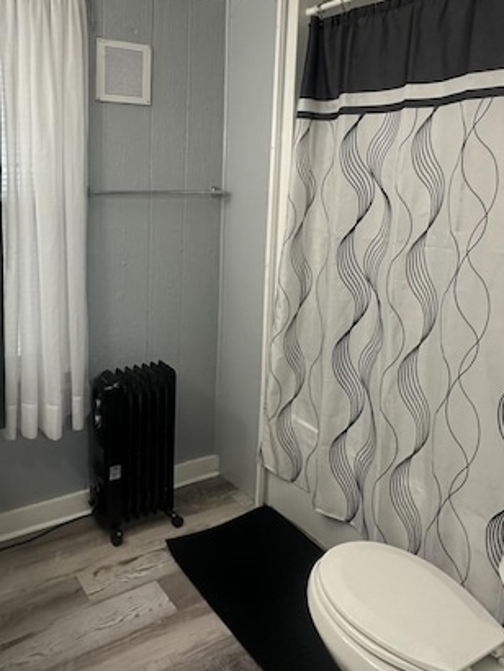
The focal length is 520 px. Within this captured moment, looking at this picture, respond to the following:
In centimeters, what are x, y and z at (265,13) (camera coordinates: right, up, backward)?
(6, 126, -186)

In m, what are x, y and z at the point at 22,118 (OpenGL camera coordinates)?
(-0.78, 0.74, -1.55)

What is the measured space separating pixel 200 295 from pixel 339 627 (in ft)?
4.33

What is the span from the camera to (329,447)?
80.1 inches

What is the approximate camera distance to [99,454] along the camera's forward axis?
2.08m

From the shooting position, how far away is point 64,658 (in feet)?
5.44

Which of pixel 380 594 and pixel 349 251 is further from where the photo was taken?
pixel 349 251

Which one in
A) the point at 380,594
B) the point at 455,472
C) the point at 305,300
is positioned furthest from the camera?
the point at 305,300

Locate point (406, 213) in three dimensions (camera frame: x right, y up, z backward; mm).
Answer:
(463, 397, -1660)

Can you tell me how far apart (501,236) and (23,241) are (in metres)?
1.45

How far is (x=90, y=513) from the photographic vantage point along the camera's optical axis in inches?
88.4

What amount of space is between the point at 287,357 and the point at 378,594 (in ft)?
2.87

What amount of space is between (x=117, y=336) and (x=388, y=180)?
1.19m

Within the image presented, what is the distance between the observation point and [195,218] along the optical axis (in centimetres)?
220

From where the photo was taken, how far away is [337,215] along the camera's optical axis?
1.85 meters

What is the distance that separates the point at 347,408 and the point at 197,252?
87 centimetres

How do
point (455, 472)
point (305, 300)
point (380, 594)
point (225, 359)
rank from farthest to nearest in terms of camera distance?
point (225, 359) → point (305, 300) → point (455, 472) → point (380, 594)

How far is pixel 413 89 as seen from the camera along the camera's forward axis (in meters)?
1.56

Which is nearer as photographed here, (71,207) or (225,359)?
(71,207)

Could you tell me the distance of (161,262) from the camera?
214 centimetres

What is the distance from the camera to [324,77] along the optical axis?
1.79 metres

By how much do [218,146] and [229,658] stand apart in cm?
180
